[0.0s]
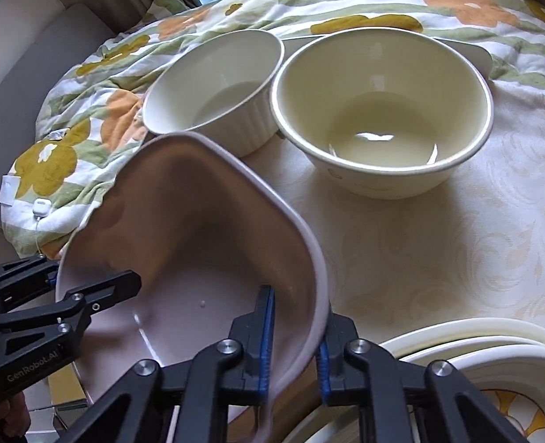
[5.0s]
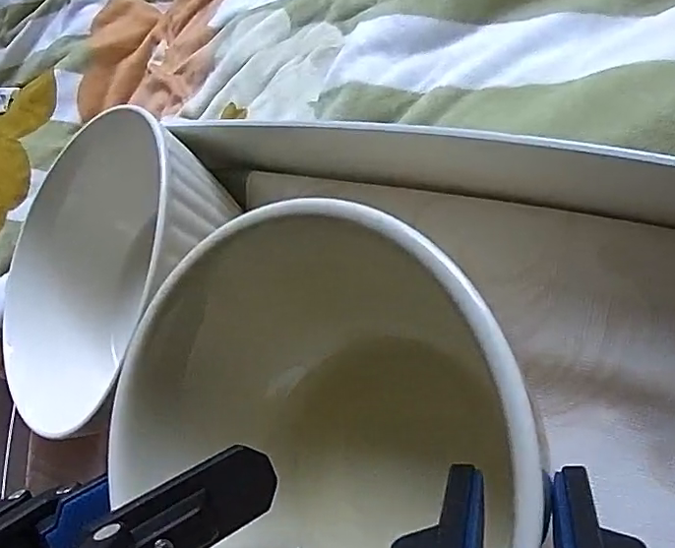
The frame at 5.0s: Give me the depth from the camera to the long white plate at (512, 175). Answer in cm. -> 14 cm
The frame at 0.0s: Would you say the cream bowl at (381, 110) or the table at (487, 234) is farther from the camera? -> The cream bowl
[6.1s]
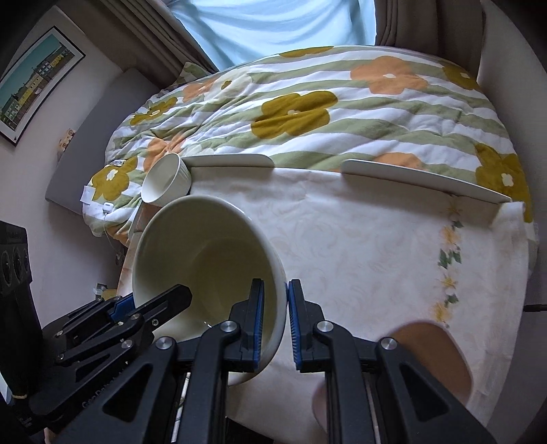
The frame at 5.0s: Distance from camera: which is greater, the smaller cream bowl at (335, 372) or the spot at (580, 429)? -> The smaller cream bowl at (335, 372)
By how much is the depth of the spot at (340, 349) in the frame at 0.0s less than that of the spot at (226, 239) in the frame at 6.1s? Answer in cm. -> 7 cm
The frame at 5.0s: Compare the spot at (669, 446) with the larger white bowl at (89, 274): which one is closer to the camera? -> The spot at (669, 446)
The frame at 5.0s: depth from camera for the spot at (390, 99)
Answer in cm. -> 44 cm
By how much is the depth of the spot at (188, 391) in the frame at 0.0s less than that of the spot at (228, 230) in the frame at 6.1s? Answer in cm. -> 8 cm
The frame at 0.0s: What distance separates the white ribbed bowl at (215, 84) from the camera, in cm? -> 21 cm
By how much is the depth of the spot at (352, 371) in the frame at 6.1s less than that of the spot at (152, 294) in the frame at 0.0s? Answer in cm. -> 12 cm
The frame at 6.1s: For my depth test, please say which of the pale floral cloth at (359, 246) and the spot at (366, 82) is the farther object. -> The spot at (366, 82)
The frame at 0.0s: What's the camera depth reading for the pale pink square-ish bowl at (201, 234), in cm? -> 17 cm
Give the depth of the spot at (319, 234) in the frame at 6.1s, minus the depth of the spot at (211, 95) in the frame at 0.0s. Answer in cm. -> 4 cm
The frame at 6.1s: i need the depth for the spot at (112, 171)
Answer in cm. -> 75 cm
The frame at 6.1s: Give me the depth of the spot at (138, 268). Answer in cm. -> 13 cm
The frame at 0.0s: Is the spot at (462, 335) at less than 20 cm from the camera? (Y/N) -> Y
